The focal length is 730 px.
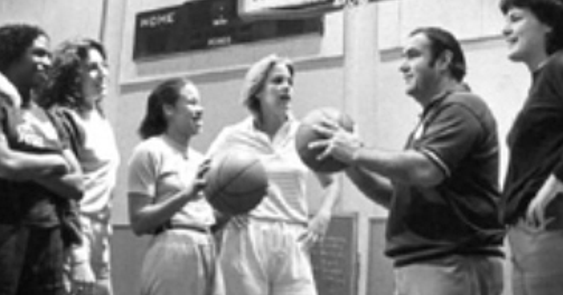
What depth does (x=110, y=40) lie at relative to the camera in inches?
410

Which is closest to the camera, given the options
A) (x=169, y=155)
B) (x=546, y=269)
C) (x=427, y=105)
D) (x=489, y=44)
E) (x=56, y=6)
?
(x=546, y=269)

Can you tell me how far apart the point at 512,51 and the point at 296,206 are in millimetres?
1164

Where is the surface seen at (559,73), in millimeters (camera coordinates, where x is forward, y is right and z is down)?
(2256, 819, -217)

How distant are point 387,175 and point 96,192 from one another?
1305mm

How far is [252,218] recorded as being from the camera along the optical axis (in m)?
3.11

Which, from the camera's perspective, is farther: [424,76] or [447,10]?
[447,10]

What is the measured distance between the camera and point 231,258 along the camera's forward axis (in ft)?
9.99

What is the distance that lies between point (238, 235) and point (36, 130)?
962 millimetres

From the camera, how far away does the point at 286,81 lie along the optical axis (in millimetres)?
3357

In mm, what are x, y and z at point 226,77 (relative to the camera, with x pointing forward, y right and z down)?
(9475, -718, -898)

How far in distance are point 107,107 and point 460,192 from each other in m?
8.40

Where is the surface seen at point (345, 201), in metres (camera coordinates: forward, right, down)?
(8.38, 0.73, 0.62)

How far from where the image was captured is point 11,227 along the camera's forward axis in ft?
7.78

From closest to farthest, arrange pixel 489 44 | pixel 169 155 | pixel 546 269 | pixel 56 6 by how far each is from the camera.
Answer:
pixel 546 269 < pixel 169 155 < pixel 489 44 < pixel 56 6

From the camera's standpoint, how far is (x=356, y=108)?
28.2 feet

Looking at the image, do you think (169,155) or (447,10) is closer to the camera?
(169,155)

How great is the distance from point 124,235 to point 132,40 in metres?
2.81

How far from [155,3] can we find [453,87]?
833cm

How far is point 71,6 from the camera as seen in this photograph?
1097cm

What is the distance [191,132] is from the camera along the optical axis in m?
3.25

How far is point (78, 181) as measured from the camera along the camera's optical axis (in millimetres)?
2528

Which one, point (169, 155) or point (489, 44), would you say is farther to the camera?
point (489, 44)
